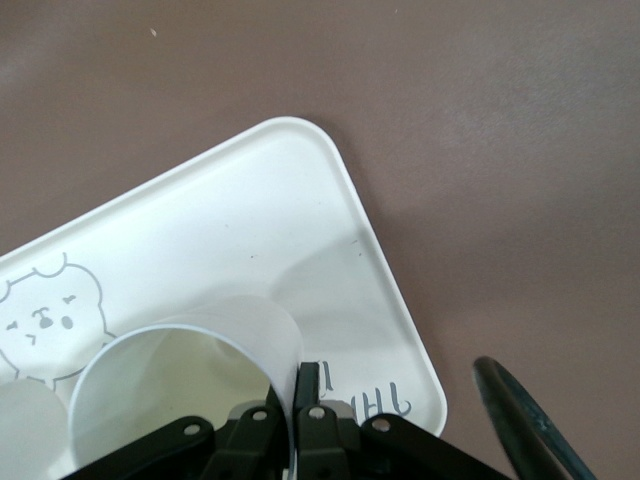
The depth of the spot at [176, 24] is 0.23 m.
The estimated distance from the spot at [244, 322] to the spot at [306, 25] is 0.17 m.
The camera is separated from the spot at [306, 25] by 0.22 m.
Of the spot at [104, 417] and the spot at [313, 290], the lower depth value goes to the spot at [104, 417].
Of the spot at [244, 322] and the spot at [612, 302], the one farther from the camera is the spot at [612, 302].
The depth of the spot at [136, 417] is 0.15 m.
The spot at [313, 290] and the spot at [104, 417] are 0.13 m apart.
